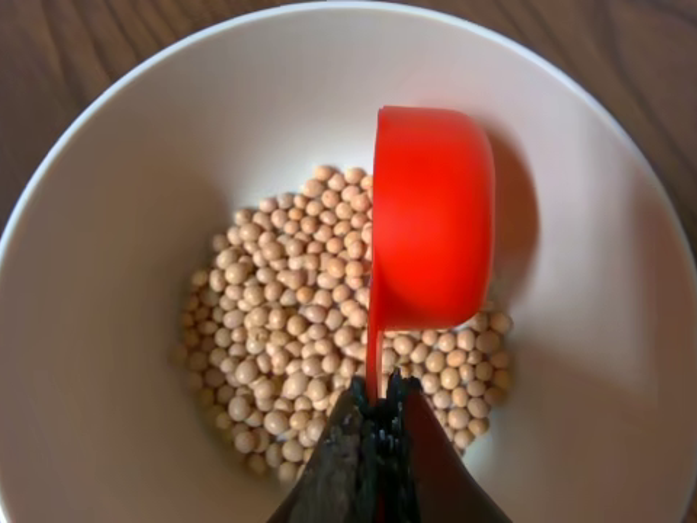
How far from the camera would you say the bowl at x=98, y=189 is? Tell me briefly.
About 131 mm.
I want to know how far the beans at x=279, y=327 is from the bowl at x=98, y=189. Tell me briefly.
I'd say 69 mm.
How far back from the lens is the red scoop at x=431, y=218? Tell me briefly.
The camera is 109 mm from the red scoop at x=431, y=218.
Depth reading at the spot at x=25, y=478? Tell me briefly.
Depth: 110 mm.
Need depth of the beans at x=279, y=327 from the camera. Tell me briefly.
Looks like 163 mm.
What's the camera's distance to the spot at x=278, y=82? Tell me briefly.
It's 141 mm away.
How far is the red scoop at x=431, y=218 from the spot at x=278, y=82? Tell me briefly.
67 mm
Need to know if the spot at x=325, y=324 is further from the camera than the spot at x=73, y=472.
yep
